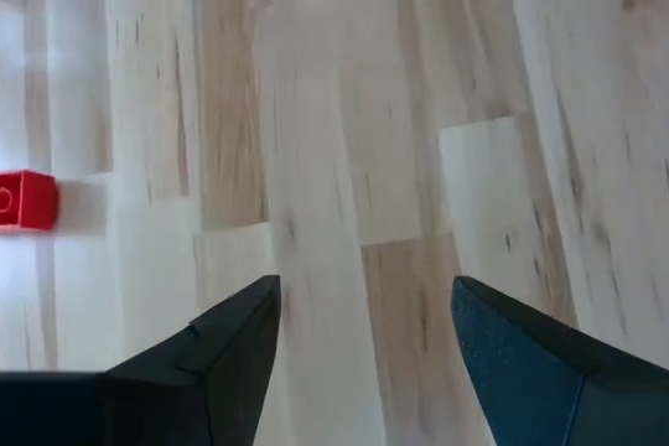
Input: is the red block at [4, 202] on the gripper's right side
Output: no
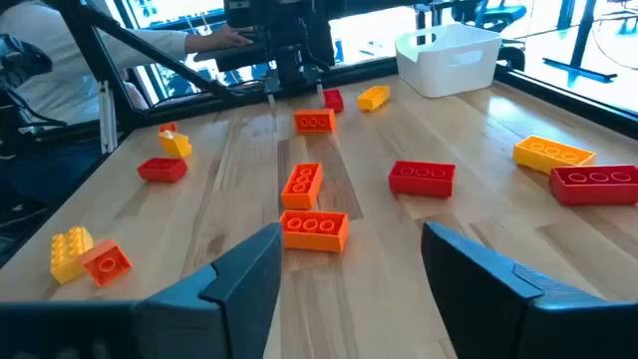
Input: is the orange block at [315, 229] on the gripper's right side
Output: no
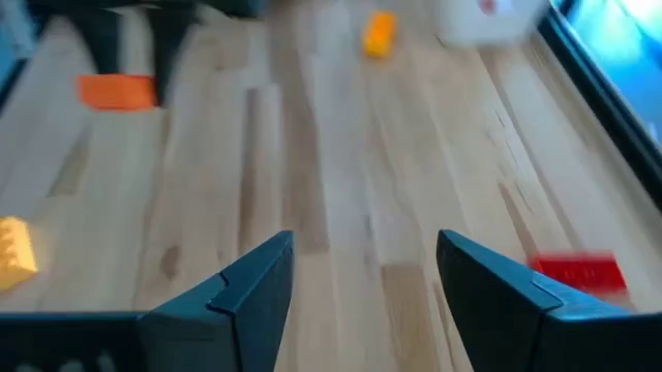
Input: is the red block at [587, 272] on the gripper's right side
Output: yes
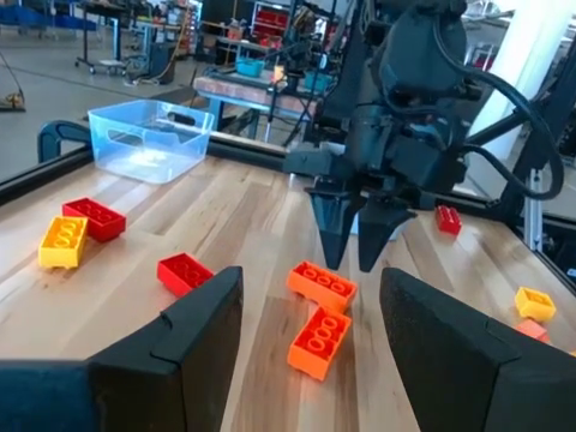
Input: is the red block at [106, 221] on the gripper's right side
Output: no
